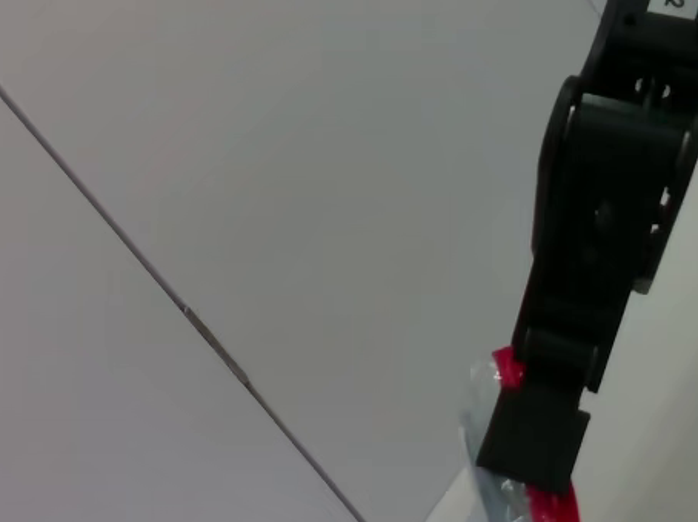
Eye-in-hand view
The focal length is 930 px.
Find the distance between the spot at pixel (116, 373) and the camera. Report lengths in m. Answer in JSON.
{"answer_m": 0.373}
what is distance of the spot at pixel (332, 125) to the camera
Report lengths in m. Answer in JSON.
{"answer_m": 0.464}
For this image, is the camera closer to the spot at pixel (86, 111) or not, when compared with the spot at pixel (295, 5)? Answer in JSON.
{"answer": true}
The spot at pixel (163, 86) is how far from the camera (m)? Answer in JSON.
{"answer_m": 0.415}
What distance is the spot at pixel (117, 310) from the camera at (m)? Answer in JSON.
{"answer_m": 0.380}
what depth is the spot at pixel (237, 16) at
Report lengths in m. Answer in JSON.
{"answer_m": 0.445}
